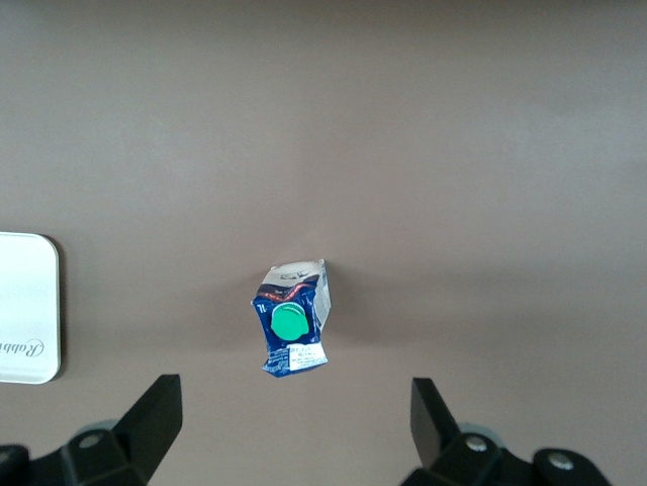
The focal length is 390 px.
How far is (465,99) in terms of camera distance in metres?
0.52

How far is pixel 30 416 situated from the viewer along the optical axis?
0.58 meters

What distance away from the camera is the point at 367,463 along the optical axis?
581mm

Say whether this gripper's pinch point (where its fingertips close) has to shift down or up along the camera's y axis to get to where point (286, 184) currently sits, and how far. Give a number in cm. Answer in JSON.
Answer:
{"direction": "up", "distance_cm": 14.1}

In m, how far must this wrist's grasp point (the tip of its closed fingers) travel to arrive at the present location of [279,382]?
0.43

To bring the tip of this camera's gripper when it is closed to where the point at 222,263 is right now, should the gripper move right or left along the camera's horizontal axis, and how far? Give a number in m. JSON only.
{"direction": "left", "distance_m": 0.134}

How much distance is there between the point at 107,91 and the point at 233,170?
199mm

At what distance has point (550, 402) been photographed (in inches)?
22.19

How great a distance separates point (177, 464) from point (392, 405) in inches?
13.31

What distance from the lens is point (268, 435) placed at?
579mm

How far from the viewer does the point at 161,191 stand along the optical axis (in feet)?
1.77

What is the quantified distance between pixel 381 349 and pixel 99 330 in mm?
410

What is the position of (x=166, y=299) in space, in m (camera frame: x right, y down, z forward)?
(-0.228, 0.078, 0.557)

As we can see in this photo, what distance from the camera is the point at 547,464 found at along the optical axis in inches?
3.74

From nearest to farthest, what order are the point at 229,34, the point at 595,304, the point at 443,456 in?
the point at 443,456
the point at 229,34
the point at 595,304

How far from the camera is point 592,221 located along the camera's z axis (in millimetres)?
532

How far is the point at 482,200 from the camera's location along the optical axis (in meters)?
0.53

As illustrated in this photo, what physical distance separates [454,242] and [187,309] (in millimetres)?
387

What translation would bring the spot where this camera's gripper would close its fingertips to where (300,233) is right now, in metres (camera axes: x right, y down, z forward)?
(-0.024, -0.075, 0.378)

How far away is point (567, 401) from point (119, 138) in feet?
2.41

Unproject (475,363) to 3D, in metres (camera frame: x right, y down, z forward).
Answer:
(0.215, 0.171, 0.559)

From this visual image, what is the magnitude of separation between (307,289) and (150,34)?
0.41 m

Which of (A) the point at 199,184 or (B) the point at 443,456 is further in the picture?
(A) the point at 199,184

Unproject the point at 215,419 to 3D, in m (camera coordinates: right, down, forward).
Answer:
(-0.164, 0.260, 0.578)

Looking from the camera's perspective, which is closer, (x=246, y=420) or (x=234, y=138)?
(x=234, y=138)

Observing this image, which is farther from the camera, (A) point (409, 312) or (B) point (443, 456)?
(A) point (409, 312)

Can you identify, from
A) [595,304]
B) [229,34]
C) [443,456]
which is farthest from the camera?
[595,304]
